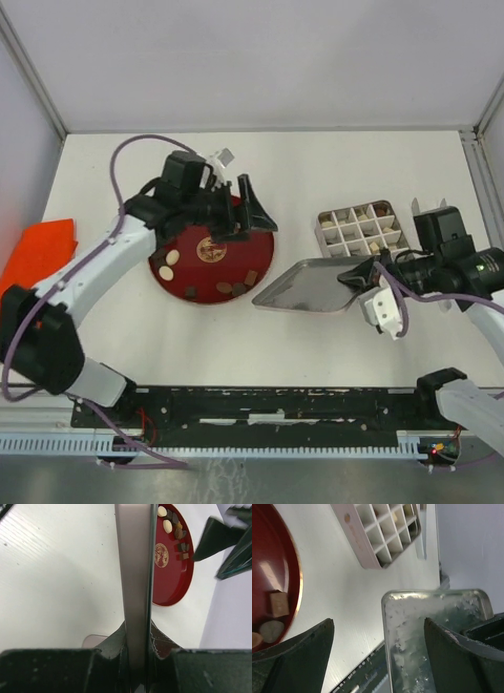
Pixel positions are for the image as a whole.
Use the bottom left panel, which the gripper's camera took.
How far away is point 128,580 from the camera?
65 mm

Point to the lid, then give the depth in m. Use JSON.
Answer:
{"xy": [135, 563], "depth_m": 0.061}

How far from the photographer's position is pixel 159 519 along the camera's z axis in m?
0.486

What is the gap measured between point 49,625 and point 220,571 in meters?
0.294

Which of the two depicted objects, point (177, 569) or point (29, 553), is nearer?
point (29, 553)

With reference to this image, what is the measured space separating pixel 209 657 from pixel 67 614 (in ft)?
1.085

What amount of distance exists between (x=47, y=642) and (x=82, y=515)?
0.829ft

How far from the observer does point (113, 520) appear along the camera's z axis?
15.54 inches

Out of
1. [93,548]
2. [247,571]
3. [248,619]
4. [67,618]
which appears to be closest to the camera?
[67,618]

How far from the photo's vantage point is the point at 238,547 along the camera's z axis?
20.4 cm

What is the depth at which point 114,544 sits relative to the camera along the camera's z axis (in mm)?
398

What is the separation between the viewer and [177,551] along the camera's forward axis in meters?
0.546

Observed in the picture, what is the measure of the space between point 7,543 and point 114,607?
0.739 ft

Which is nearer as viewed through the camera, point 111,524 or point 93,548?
point 93,548

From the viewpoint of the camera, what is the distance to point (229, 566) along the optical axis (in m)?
0.214

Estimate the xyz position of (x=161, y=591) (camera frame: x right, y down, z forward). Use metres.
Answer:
(0.105, -0.021, 0.504)

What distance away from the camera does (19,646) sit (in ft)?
0.950

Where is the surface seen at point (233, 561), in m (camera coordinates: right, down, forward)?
(0.140, -0.048, 0.210)
